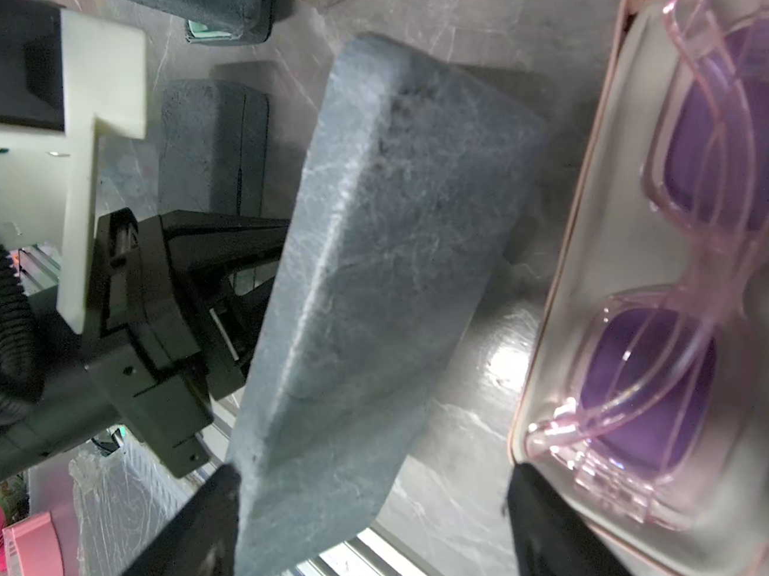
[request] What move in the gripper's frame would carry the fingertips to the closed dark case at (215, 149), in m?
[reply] In gripper coordinates, the offset from the fingertips to the closed dark case at (215, 149) is 0.077 metres left, 0.045 metres up and 0.150 metres forward.
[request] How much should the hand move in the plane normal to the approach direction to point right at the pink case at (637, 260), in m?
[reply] To line the gripper up with the pink case at (637, 260) in its own frame, it should move 0.088 metres right and 0.033 metres up.
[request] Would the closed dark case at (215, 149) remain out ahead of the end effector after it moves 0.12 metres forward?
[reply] Yes
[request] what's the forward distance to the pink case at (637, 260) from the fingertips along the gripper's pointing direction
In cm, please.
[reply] The along-axis distance from the fingertips to the pink case at (637, 260) works out to 5.1 centimetres.
